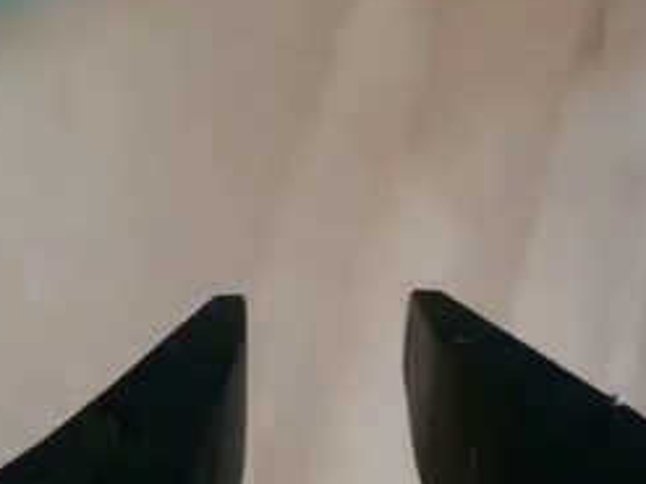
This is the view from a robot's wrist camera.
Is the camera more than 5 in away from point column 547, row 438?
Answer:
No
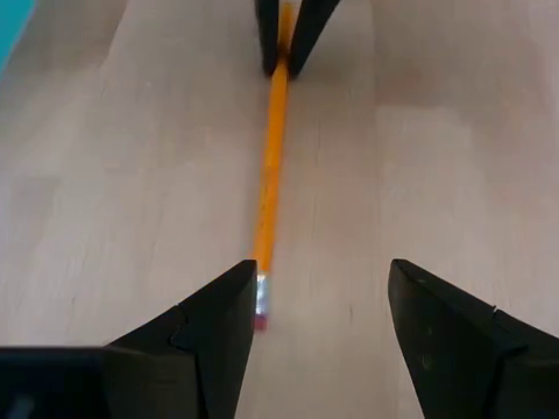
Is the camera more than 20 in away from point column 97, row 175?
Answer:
No
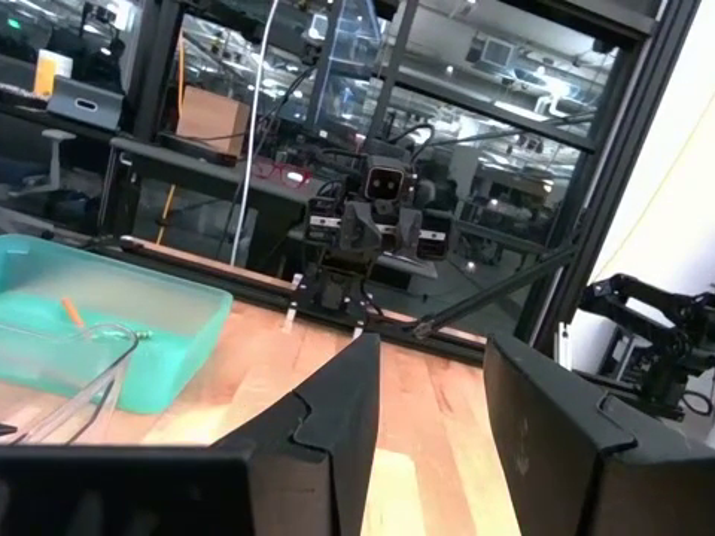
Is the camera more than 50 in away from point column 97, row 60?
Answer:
Yes
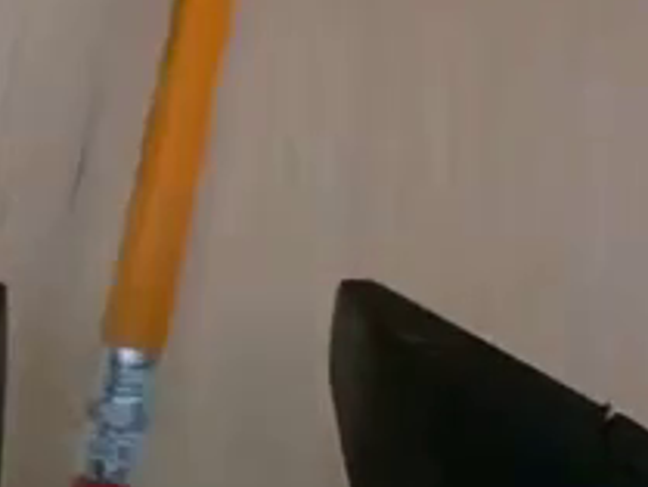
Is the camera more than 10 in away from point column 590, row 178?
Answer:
No
